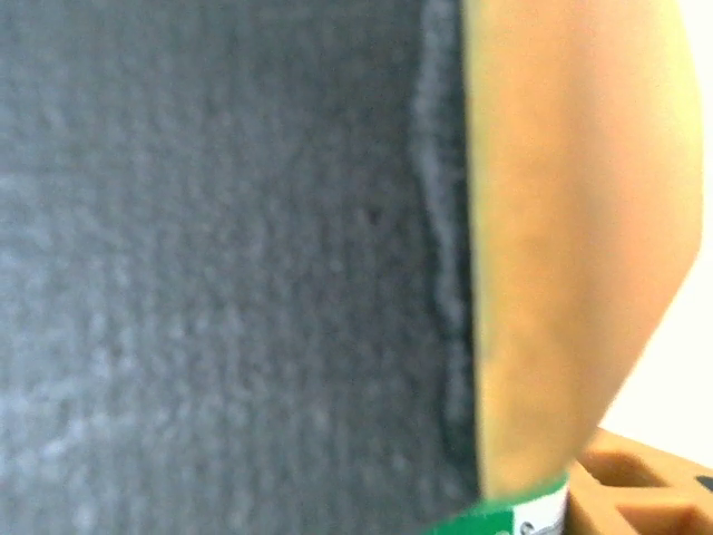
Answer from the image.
**Depth estimate for the point at column 712, row 300, please. In mm, please. No need to be exact. Digits only.**
223

**What depth does the camera see the point at column 677, row 477 at, in mm? No need to be exact. Digits only.**
62

**Depth estimate for the point at column 692, row 419, please. In mm, please. No need to be exact. Digits only.**
210

**Where along the depth axis is the point at column 667, row 428, counting from the camera, in mm? No need to be exact. Digits only.**
214

